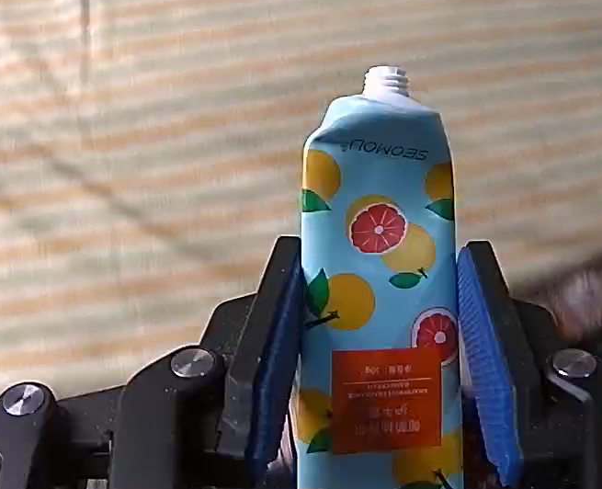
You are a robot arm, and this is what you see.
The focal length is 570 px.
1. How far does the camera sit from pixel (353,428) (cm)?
approx. 11.2 centimeters
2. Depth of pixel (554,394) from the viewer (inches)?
approx. 3.1 inches
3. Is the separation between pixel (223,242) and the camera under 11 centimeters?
no
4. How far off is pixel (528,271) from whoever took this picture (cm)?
approx. 18.8 centimeters
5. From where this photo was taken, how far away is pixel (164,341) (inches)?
approx. 7.0 inches
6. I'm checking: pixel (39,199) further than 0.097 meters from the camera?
yes
